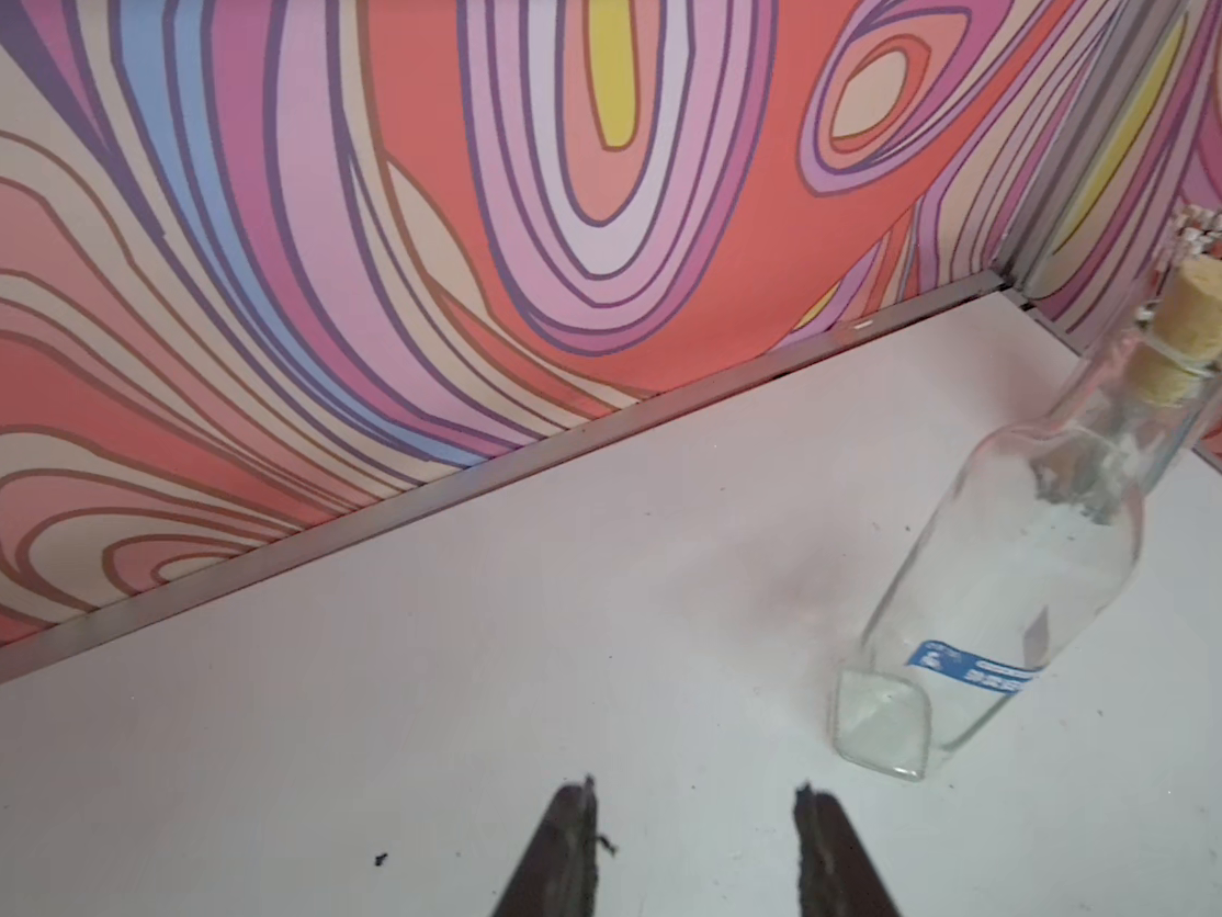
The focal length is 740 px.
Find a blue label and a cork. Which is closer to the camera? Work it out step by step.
Blue label: at (941, 658), depth ≈ 29.5 cm
Cork: at (1212, 302), depth ≈ 19.5 cm
Comparison: 19.5 < 29.5
Answer: cork
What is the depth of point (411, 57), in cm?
31.9
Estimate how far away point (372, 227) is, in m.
0.355
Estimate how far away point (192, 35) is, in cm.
27.2
